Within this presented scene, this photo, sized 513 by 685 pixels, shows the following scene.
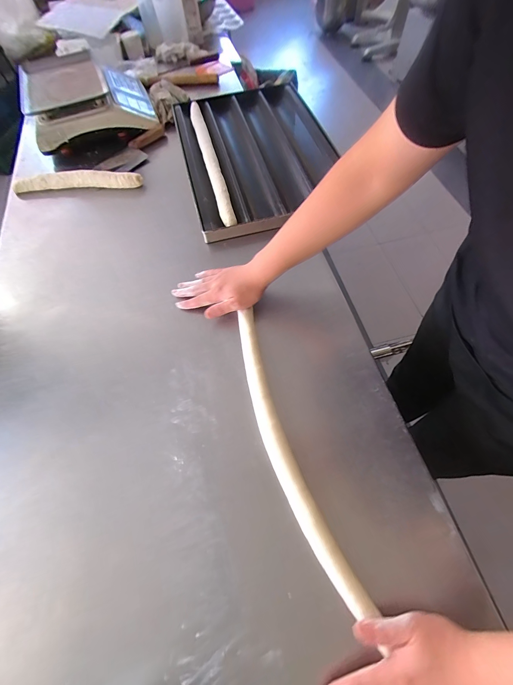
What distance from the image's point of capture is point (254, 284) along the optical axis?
1.758 ft

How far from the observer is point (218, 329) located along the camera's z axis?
583 mm

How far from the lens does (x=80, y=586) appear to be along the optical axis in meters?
0.409

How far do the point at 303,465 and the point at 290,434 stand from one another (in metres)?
0.052

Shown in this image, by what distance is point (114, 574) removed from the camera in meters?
0.415

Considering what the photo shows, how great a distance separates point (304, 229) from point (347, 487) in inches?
16.42

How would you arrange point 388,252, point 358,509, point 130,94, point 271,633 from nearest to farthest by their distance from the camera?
1. point 271,633
2. point 358,509
3. point 130,94
4. point 388,252

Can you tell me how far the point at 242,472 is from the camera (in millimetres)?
460

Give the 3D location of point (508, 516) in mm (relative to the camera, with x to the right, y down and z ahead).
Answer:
(974, 672, 1125)

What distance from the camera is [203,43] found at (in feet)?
4.186

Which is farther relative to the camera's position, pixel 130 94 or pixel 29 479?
pixel 130 94

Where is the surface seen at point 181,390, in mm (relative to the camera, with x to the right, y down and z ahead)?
(-136, 86, 527)

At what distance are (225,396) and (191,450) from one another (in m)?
0.105

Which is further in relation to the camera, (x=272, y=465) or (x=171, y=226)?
(x=171, y=226)

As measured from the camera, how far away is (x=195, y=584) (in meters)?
0.401

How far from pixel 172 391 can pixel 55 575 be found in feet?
0.984

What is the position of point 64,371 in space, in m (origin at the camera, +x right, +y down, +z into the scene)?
(-0.374, 0.057, 0.566)

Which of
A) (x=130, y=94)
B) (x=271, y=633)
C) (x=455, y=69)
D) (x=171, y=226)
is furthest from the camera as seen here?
(x=130, y=94)

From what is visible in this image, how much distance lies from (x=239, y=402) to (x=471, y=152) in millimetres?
435

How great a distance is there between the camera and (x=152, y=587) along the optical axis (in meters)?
0.403

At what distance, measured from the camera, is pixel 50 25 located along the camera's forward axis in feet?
3.794

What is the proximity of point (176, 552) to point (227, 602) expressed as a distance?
95 mm
